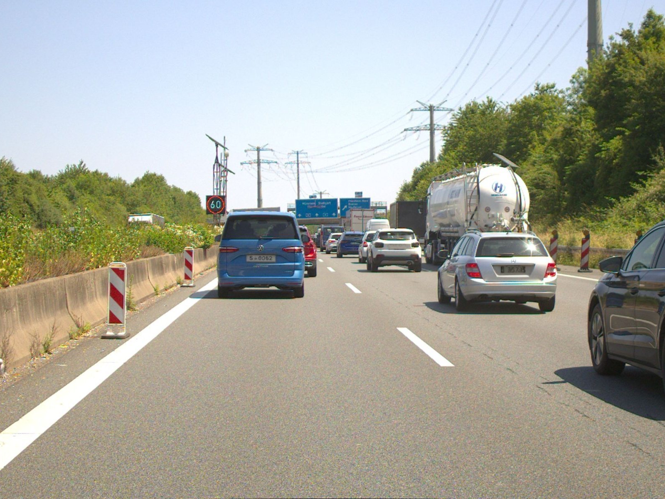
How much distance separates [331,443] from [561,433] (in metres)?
1.84

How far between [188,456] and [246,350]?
26.5 feet

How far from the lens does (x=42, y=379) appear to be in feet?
45.8

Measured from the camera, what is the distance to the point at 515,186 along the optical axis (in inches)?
1975

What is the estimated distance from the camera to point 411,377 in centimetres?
1433

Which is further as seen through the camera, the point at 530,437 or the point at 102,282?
the point at 102,282

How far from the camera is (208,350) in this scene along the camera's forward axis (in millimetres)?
17356

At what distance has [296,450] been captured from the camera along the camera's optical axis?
9.65 m

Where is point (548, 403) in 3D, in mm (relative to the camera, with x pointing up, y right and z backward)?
(-1317, 1868, -12314)

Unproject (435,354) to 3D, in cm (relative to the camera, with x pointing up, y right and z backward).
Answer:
(-123, 121, -1682)

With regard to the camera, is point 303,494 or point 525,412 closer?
point 303,494

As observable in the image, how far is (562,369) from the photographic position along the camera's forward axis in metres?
15.2

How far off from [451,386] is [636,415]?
8.14ft

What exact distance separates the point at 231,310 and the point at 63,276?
6192 mm

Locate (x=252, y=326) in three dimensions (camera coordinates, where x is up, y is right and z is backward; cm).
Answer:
(-115, -120, -2129)

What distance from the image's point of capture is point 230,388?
43.5ft

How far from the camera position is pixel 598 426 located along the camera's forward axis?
10826 millimetres

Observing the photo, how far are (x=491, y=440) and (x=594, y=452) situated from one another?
32.8 inches

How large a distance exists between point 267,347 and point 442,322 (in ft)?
17.5

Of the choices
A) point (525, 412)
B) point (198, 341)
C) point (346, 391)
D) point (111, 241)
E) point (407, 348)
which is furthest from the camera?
point (111, 241)

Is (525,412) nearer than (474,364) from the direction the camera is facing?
Yes

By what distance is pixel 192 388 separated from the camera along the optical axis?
13.3 meters

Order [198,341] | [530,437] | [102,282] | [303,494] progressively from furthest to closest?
[102,282], [198,341], [530,437], [303,494]
